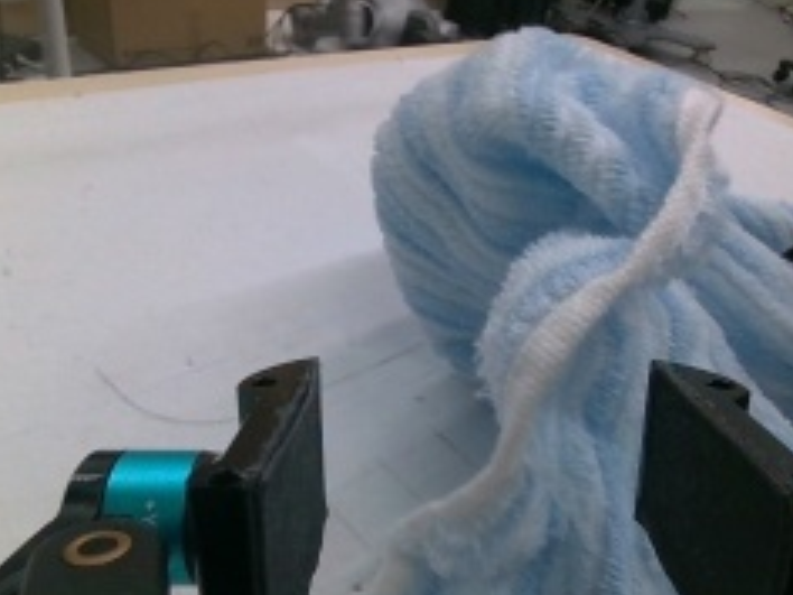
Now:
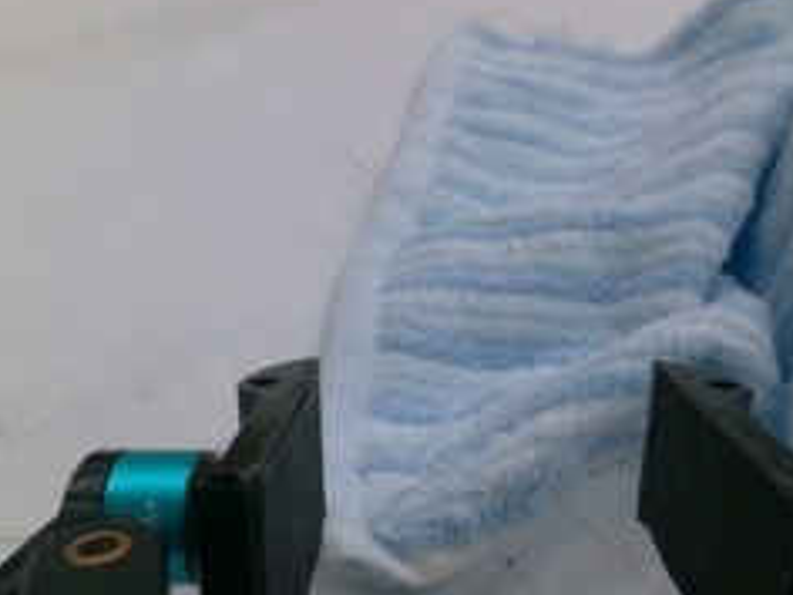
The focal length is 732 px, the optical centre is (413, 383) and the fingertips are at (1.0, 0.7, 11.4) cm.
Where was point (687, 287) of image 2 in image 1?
[675, 295]
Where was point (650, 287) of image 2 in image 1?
[652, 292]
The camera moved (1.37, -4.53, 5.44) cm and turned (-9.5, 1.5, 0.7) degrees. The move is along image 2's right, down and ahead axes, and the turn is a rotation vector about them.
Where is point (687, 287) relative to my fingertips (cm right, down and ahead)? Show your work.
Match in image 1: (675, 295)
Lens distortion: small
Corrected for the turn = (675, 295) rotated by (9.5, -1.5, -0.7) degrees = (660, 166)
Disparity in y = 166 − 287 = -121 px
Pixels from centre = 166 − 383 = -217 px
Depth = (focal length × move down − pixels from centre × move ahead) ÷ disparity = (732 × (-4.53) − (-217) × 5.44) ÷ (-121) = (-3315.96 − (-1180.48)) ÷ (-121) = -2135.48 ÷ (-121) = 17.6 cm
Right of the camera = (x − centre x) × depth ÷ focal length = (687 − 413) × 17.6 ÷ 732 = 6.6 cm
Down from the camera = (y − centre y) × depth ÷ focal length = (287 − 383) × 17.6 ÷ 732 = -2.3 cm
Offset = (right, down, depth) − fingertips = (6.6, -2.3, 17.6) − (1.0, 0.7, 11.4) = (5.6, -3.0, 6.2) cm
Between the fingers? no
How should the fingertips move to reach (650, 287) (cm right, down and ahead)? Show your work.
Match in image 1: (652, 292)
Lens distortion: small
Corrected for the turn = (652, 292) rotated by (9.5, -1.5, -0.7) degrees = (637, 163)
Disparity in y = 163 − 287 = -124 px
Pixels from centre = 163 − 383 = -220 px
Depth = (focal length × move down − pixels from centre × move ahead) ÷ disparity = (732 × (-4.53) − (-220) × 5.44) ÷ (-124) = (-3315.96 − (-1196.8)) ÷ (-124) = -2119.16 ÷ (-124) = 17.1 cm
Right of the camera = (x − centre x) × depth ÷ focal length = (650 − 413) × 17.1 ÷ 732 = 5.5 cm
Down from the camera = (y − centre y) × depth ÷ focal length = (287 − 383) × 17.1 ÷ 732 = -2.2 cm
Offset = (right, down, depth) − fingertips = (5.5, -2.2, 17.1) − (1.0, 0.7, 11.4) = (4.5, -2.9, 5.7) cm
Between the fingers? no
